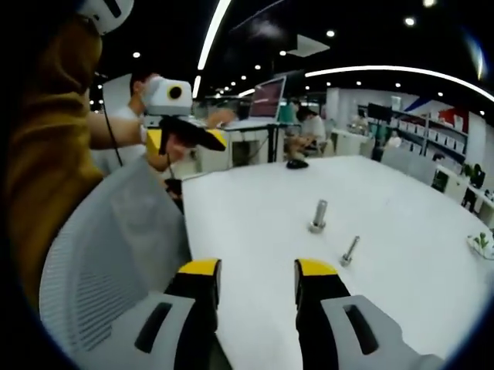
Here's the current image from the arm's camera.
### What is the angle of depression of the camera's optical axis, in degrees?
25°

